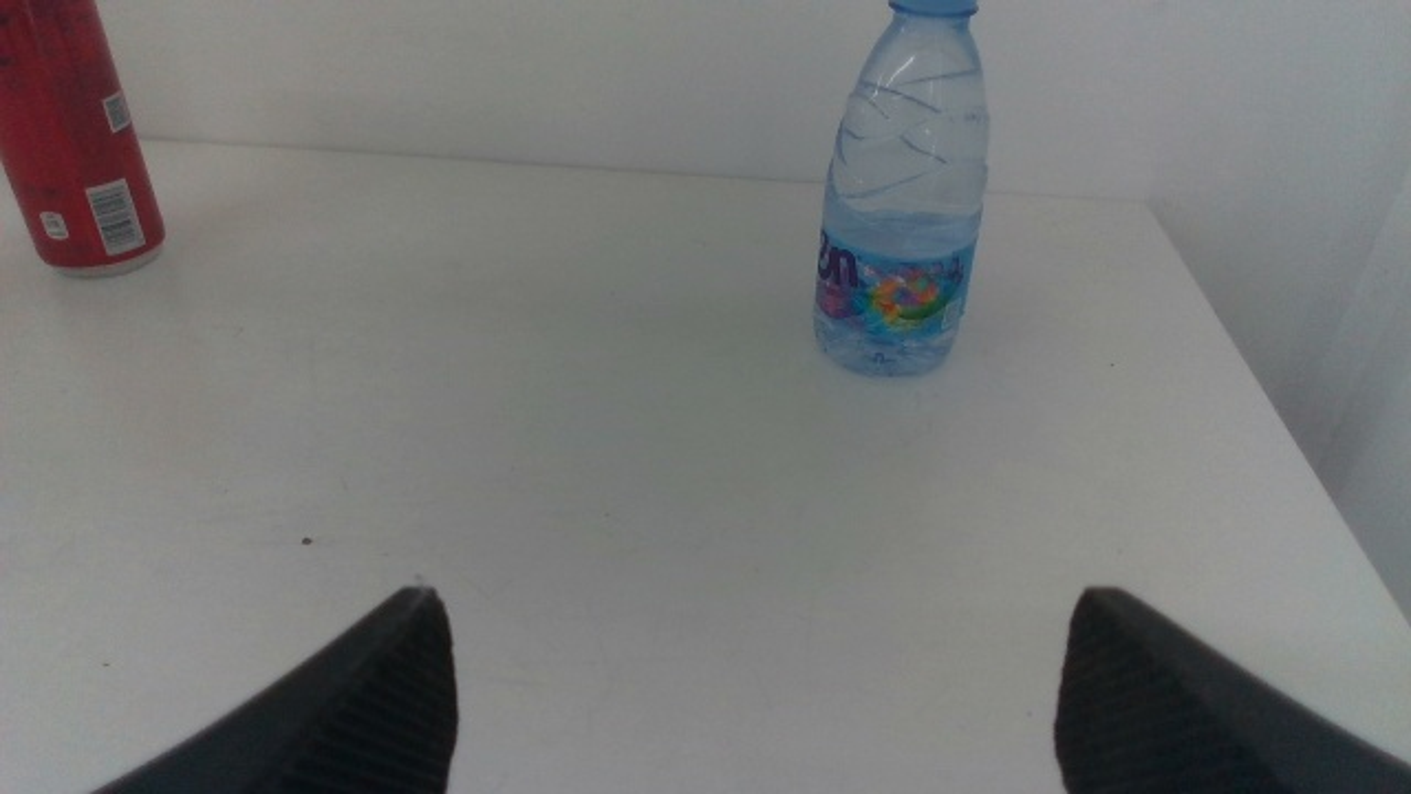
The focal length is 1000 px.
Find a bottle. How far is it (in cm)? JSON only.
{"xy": [905, 190], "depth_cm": 39.0}
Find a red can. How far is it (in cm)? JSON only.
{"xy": [71, 153], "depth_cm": 46.0}
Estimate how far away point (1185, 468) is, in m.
0.401
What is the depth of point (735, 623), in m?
0.327
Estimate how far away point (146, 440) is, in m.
0.388
